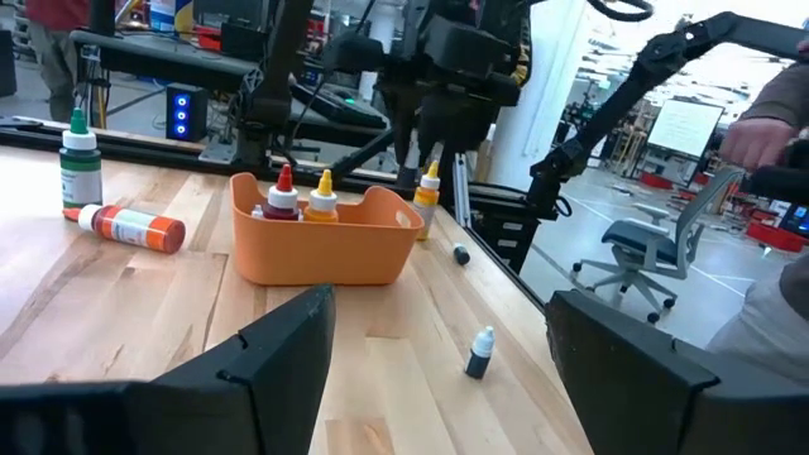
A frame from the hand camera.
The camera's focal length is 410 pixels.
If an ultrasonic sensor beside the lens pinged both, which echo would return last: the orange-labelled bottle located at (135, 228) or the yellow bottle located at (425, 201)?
the yellow bottle
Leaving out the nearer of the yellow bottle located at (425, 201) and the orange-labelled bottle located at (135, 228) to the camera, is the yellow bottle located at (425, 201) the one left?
yes
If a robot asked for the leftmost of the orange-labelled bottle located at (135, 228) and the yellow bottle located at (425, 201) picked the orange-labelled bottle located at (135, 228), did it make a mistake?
no
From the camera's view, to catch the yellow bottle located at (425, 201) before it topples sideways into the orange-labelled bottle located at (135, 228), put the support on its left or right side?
left
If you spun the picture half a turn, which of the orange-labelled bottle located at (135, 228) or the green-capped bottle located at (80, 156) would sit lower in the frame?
the green-capped bottle
